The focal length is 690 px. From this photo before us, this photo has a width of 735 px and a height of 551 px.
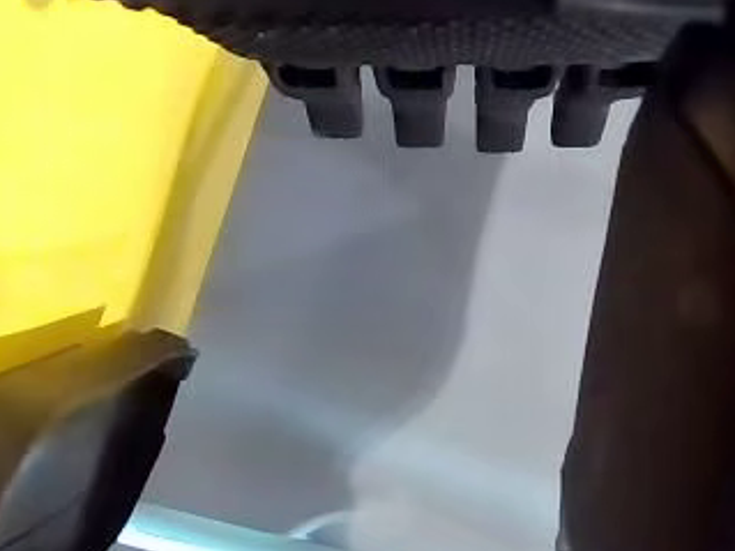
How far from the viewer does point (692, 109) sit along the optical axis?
0.163 feet

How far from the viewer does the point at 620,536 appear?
0.202 ft

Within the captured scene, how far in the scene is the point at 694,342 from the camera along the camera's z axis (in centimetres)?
5.0

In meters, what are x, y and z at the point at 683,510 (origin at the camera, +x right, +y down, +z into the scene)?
(0.025, 0.018, 0.053)

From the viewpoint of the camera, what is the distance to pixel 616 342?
6.1cm

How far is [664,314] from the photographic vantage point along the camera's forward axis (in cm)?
5.3

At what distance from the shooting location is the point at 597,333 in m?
0.07

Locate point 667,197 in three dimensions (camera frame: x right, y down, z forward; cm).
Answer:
(2.4, -0.6, 5.3)

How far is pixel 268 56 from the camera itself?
0.08 meters

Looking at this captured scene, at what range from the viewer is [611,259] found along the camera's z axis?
0.206ft

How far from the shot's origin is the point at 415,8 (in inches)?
2.37

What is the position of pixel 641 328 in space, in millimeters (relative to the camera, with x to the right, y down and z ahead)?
(23, 5, 57)
